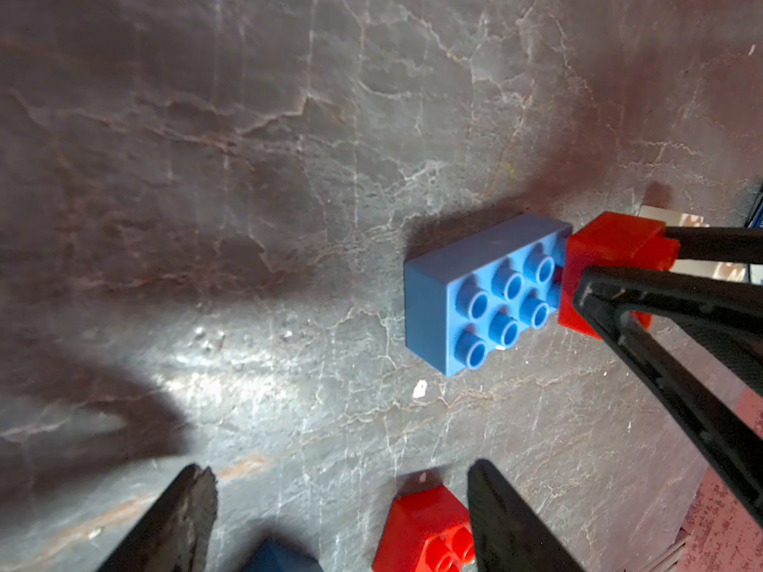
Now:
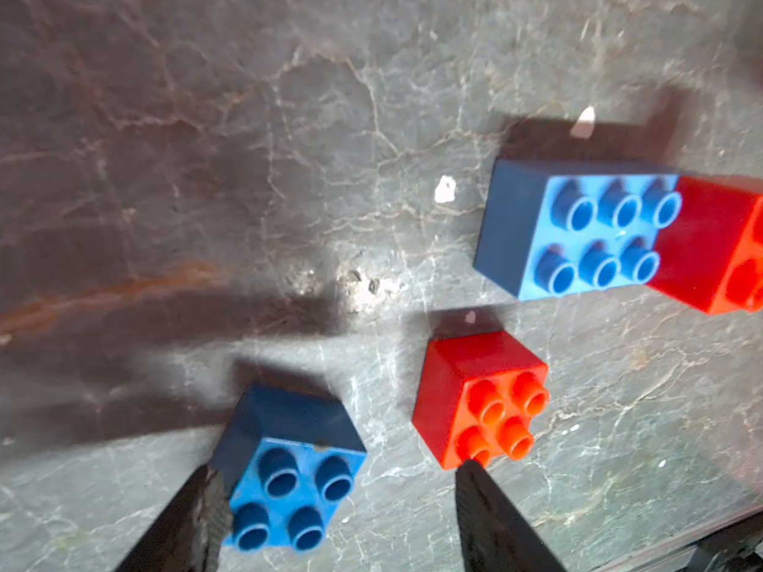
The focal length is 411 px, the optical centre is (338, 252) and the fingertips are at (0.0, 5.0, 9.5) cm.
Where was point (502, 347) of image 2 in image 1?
[442, 499]
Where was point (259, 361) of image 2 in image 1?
[276, 529]
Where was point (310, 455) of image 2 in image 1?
out of view
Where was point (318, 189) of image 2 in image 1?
[344, 396]
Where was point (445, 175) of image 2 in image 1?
[421, 380]
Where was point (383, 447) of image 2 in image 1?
out of view
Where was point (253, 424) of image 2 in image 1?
out of view
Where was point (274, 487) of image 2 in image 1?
out of view
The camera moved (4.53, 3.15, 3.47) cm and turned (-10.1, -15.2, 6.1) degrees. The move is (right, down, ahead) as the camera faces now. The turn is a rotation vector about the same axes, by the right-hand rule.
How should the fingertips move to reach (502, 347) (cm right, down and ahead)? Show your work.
In image 1: (442, 499)
Lens distortion: small
Without the rotation = (442, 499) rotated by (10.1, 15.2, -6.1) degrees = (578, 412)
Parallax in x = 578 - 502 = 76 px
Pixels from centre = 578 - 338 = 240 px
Depth = (focal length × move right - pixels from centre × move ahead) / parallax = (411 × 4.53 - 240 × 3.47) / 76 = (1861.83 - 832.8) / 76 = 1029.03 / 76 = 13.5 cm
Right of the camera = (x - centre x) × depth / focal length = (502 - 338) × 13.5 / 411 = 5.4 cm
Down from the camera = (y - centre y) × depth / focal length = (347 - 252) × 13.5 / 411 = 3.1 cm
Offset = (right, down, depth) - fingertips = (5.4, 3.1, 13.5) - (0.0, 5.0, 9.5) = (5.4, -1.9, 4.0) cm
Is that point where the fingertips would close? no
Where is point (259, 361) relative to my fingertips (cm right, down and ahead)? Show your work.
In image 1: (276, 529)
Lens distortion: small
Without the rotation = (276, 529) rotated by (10.1, 15.2, -6.1) degrees = (410, 434)
Parallax in x = 410 - 259 = 151 px
Pixels from centre = 410 - 338 = 72 px
Depth = (focal length × move right - pixels from centre × move ahead) / parallax = (411 × 4.53 - 72 × 3.47) / 151 = (1861.83 - 249.84) / 151 = 1611.99 / 151 = 10.7 cm
Right of the camera = (x - centre x) × depth / focal length = (259 - 338) × 10.7 / 411 = -2.1 cm
Down from the camera = (y - centre y) × depth / focal length = (361 - 252) × 10.7 / 411 = 2.8 cm
Offset = (right, down, depth) - fingertips = (-2.1, 2.8, 10.7) - (0.0, 5.0, 9.5) = (-2.1, -2.2, 1.2) cm
Is that point where the fingertips would close? no
